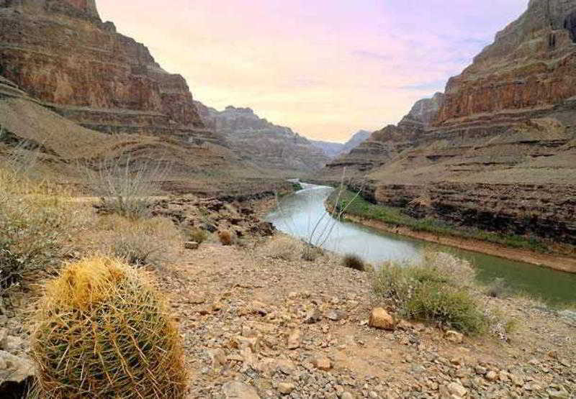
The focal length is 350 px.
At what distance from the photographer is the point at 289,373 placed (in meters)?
3.53

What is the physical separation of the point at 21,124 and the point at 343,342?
4483 centimetres

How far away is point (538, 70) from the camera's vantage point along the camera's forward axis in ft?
179

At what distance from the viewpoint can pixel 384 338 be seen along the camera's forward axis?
458cm

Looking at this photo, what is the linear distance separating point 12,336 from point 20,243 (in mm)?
1494

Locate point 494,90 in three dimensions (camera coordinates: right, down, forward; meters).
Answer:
(36.07, -19.14, 61.66)

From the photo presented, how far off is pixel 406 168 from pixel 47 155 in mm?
55589

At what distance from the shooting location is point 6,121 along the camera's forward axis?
3488 centimetres

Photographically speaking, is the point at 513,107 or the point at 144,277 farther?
the point at 513,107

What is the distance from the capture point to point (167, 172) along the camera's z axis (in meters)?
42.4

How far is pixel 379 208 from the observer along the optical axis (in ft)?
138

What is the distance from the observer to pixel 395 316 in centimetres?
509

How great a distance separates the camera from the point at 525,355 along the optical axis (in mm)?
4660

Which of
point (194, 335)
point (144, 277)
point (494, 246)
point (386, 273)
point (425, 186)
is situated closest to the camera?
point (144, 277)

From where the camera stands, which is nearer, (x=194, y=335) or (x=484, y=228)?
(x=194, y=335)

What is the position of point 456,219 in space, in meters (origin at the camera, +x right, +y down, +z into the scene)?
(15.12, 1.81, 31.70)

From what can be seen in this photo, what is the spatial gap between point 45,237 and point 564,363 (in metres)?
6.79

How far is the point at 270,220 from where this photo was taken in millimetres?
34594

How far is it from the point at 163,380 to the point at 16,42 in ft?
233

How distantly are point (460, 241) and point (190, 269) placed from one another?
26.8 m

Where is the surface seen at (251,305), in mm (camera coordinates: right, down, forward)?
(-538, 1565, 5215)

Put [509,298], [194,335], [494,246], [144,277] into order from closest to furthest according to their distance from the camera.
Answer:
[144,277]
[194,335]
[509,298]
[494,246]

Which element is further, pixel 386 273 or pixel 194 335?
pixel 386 273
